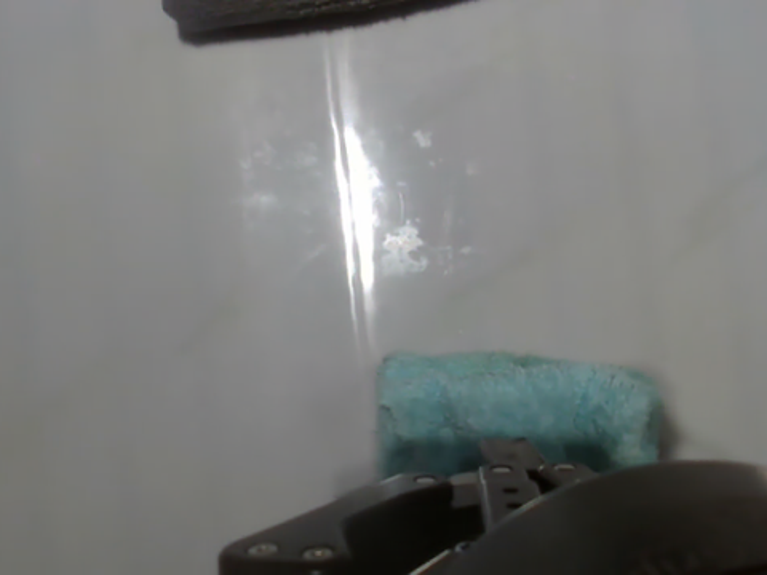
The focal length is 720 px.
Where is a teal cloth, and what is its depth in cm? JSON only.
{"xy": [459, 398], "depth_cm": 32.3}
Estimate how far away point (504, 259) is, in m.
0.370
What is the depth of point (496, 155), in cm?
37.2
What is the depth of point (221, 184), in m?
0.370
